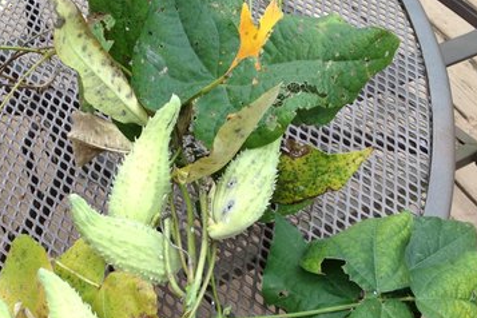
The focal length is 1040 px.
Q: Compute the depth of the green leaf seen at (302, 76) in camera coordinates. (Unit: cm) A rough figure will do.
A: Close to 70 cm.
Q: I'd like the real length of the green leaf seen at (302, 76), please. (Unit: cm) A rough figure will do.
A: Around 15 cm, longest side.
